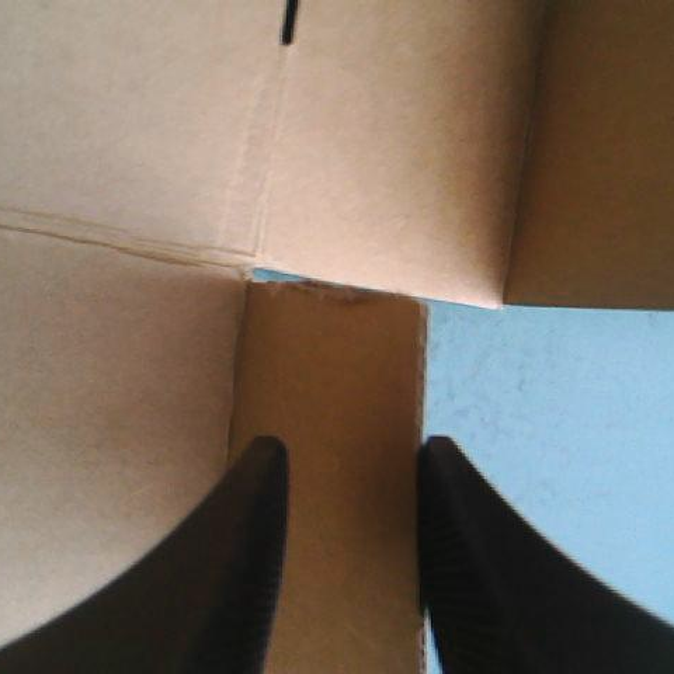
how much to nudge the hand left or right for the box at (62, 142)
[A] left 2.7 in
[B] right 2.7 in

[A] left 2.7 in

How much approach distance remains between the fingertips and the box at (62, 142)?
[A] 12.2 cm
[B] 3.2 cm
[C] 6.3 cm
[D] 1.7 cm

[C] 6.3 cm

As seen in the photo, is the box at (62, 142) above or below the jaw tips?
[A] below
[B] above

[B] above

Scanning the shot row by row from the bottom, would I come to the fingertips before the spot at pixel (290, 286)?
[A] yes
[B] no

[A] yes

